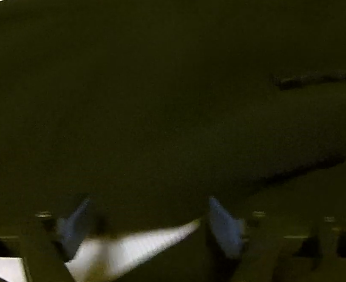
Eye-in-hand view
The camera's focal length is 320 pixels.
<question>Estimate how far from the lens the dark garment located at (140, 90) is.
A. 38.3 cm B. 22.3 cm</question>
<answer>B</answer>
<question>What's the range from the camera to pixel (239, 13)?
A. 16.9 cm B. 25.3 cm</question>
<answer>B</answer>
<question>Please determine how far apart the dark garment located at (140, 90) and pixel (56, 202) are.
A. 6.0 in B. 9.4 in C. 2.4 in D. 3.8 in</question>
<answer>D</answer>
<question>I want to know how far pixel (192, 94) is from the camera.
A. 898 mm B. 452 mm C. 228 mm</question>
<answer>C</answer>
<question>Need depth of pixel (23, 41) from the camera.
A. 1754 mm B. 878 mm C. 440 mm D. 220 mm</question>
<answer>D</answer>
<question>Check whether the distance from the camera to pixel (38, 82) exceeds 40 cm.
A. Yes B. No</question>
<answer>B</answer>
